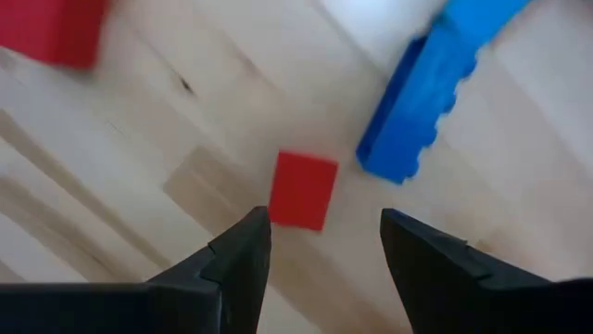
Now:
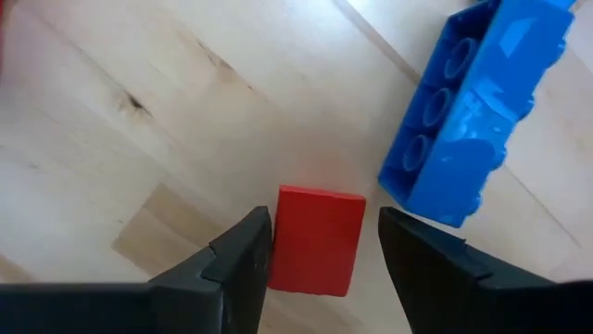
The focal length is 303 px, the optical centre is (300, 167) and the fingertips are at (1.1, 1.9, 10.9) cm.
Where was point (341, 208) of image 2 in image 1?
[321, 166]
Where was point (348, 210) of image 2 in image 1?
[326, 168]
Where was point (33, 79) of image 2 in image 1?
[118, 64]
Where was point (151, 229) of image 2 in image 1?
[190, 178]
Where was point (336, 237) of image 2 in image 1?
[317, 189]
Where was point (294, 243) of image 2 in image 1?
[288, 189]
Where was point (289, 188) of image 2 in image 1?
[287, 151]
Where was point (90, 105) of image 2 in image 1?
[154, 84]
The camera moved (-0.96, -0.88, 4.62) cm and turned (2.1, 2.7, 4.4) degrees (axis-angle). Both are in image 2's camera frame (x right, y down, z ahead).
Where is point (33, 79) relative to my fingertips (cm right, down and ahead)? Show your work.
In image 1: (118, 64)
Lens distortion: small
With the camera's turn undone = (118, 64) rotated by (-2.1, -2.7, -4.4) degrees = (93, 88)
Parallax in x = 93 − 33 = 60 px
Pixels from centre = 93 − 300 = -207 px
Depth = (focal length × move right − pixels from centre × move ahead) ÷ parallax = (303 × (-0.96) − (-207) × 4.62) ÷ 60 = (-290.88 − (-956.34)) ÷ 60 = 665.46 ÷ 60 = 11.1 cm
Right of the camera ≈ -10.0 cm
Down from the camera ≈ -3.3 cm
Offset = (right, down, depth) − fingertips = (-10.0, -3.3, 11.1) − (1.1, 1.9, 10.9) = (-11.1, -5.2, 0.2) cm
Between the fingers? no
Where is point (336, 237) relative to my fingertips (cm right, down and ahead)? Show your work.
In image 1: (317, 189)
Lens distortion: small
With the camera's turn undone = (317, 189) rotated by (-2.1, -2.7, -4.4) degrees = (305, 199)
Parallax in y = 199 − 237 = -38 px
Pixels from centre = 199 − 167 = 32 px
Depth = (focal length × move down − pixels from centre × move ahead) ÷ parallax = (303 × (-0.88) − 32 × 4.62) ÷ (-38) = (-266.64 − 147.84) ÷ (-38) = -414.48 ÷ (-38) = 10.9 cm
Right of the camera = (x − centre x) × depth ÷ focal length = (336 − 300) × 10.9 ÷ 303 = 1.3 cm
Down from the camera = (y − centre y) × depth ÷ focal length = (237 − 167) × 10.9 ÷ 303 = 2.5 cm
Offset = (right, down, depth) − fingertips = (1.3, 2.5, 10.9) − (1.1, 1.9, 10.9) = (0.2, 0.6, 0.0) cm
Between the fingers? yes
